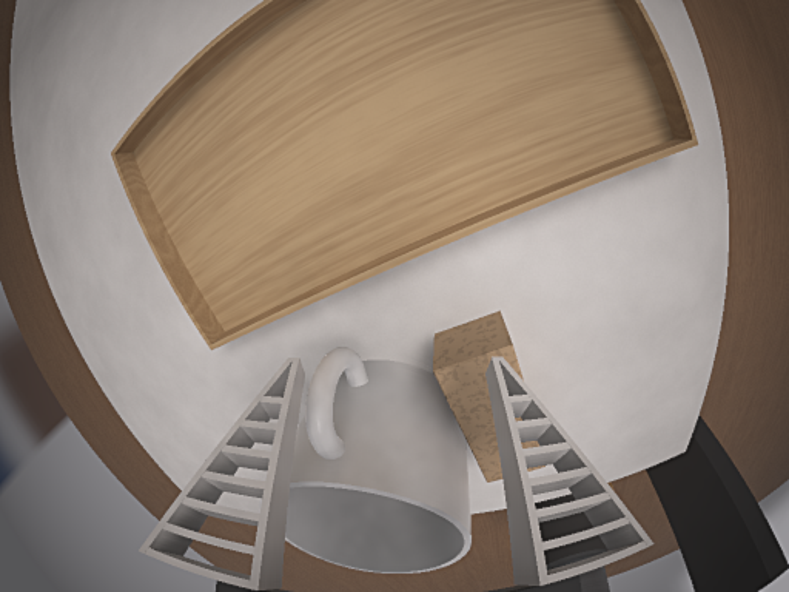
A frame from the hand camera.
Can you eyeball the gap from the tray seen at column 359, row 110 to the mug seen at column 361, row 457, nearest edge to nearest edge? 22mm
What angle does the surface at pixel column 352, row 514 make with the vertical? 1 deg
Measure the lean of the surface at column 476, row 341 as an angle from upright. 0 deg
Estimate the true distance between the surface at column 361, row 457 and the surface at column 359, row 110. 138mm
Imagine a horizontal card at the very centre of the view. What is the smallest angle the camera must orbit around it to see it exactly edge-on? 66 deg
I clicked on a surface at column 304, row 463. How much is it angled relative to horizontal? 89 deg
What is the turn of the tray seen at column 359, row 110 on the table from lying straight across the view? 26 deg
